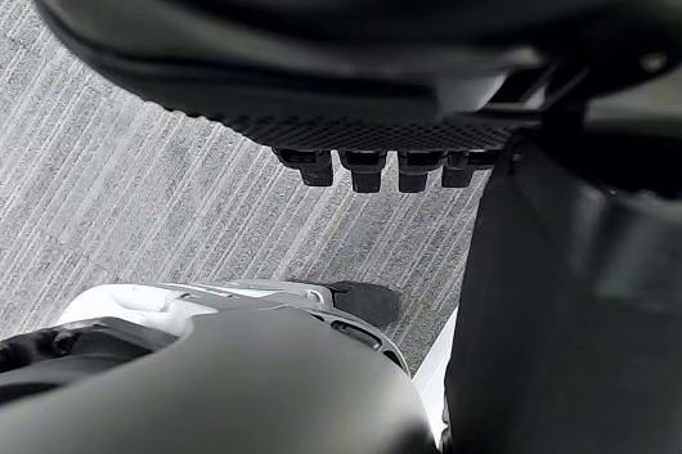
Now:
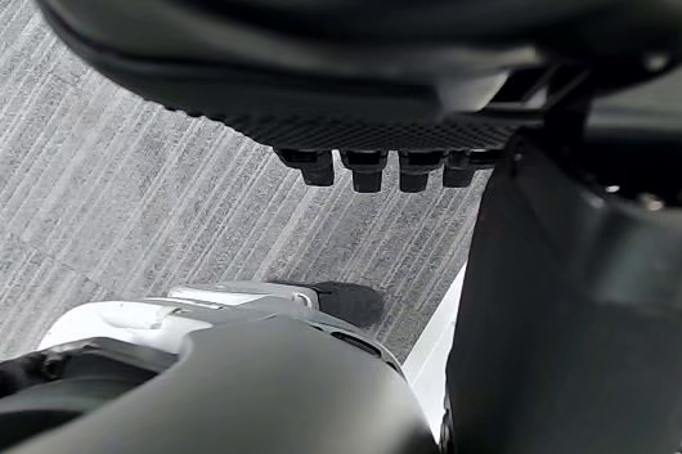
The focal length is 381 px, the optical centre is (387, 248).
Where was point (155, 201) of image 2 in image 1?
[180, 203]
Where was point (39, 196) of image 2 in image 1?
[75, 200]
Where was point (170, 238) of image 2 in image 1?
[194, 239]
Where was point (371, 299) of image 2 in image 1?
[387, 298]
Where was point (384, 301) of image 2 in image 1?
[400, 301]
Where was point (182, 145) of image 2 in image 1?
[205, 150]
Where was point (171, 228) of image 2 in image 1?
[195, 229]
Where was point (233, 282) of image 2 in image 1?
[252, 280]
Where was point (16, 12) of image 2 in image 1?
hidden
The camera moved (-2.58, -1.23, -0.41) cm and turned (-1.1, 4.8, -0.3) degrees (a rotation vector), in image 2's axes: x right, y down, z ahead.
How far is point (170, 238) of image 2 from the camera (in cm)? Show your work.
Match in image 1: (194, 239)
Lens distortion: small
Without the rotation = (194, 239) rotated by (1.1, -4.8, 0.3) degrees = (152, 230)
Parallax in x = 152 − 170 = -18 px
Pixels from centre = 152 − 387 = -235 px
Depth = (focal length × move right − pixels from centre × move ahead) ÷ parallax = (381 × (-2.58) − (-235) × (-0.41)) ÷ (-18) = (-982.98 − 96.35) ÷ (-18) = -1079.33 ÷ (-18) = 60.0 cm
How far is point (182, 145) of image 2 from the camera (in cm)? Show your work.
Match in image 1: (205, 150)
Lens distortion: small
Without the rotation = (205, 150) rotated by (1.1, -4.8, 0.3) degrees = (164, 136)
Parallax in x = 164 − 182 = -18 px
Pixels from centre = 164 − 387 = -223 px
Depth = (focal length × move right − pixels from centre × move ahead) ÷ parallax = (381 × (-2.58) − (-223) × (-0.41)) ÷ (-18) = (-982.98 − 91.43) ÷ (-18) = -1074.41 ÷ (-18) = 59.7 cm
